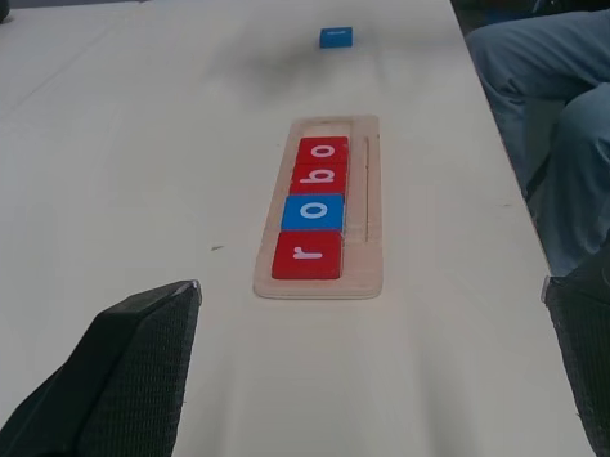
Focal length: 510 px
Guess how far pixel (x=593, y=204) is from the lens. about 902mm
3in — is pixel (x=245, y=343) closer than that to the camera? nope
